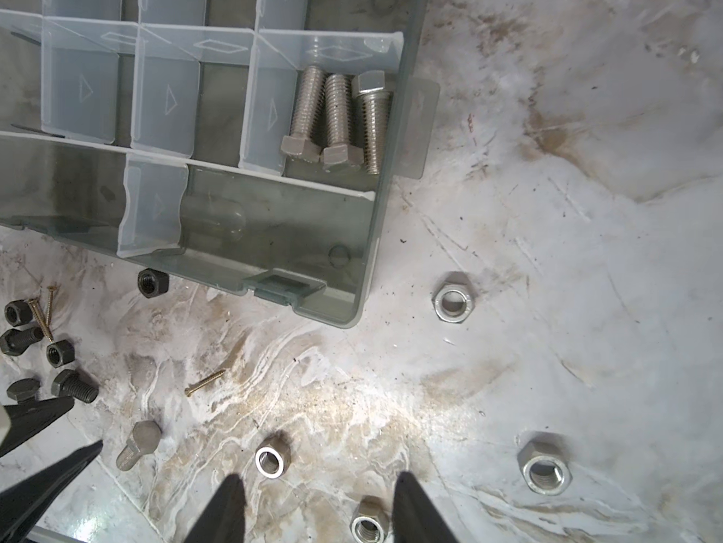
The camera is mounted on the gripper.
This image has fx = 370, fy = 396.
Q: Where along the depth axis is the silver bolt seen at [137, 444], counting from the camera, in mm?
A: Depth: 290 mm.
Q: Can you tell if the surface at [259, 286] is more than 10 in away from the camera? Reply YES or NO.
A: NO
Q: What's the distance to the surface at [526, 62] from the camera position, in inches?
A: Depth: 8.2 in.
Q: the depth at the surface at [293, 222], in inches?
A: Maybe 9.7 in.
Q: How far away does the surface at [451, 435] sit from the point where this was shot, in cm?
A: I'd say 24.0 cm.
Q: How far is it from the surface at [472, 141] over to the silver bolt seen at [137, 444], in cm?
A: I'd say 33.5 cm.
